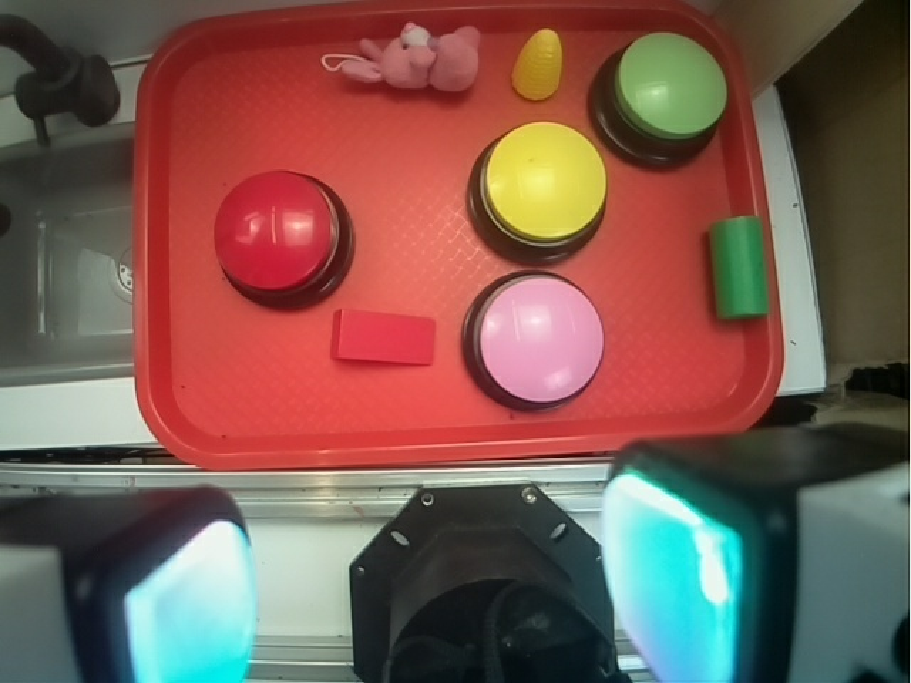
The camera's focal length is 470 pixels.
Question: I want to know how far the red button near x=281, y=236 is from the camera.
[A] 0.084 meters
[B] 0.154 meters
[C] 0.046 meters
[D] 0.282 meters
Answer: D

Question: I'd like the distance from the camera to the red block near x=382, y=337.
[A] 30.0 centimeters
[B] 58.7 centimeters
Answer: A

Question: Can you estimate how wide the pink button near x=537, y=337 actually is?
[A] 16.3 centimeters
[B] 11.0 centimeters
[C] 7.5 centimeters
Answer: C

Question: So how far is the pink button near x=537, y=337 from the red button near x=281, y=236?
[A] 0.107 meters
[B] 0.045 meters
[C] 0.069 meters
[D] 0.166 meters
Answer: D

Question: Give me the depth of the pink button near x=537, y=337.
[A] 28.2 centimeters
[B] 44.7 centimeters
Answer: A

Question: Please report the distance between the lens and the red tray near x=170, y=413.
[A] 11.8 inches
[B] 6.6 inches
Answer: A

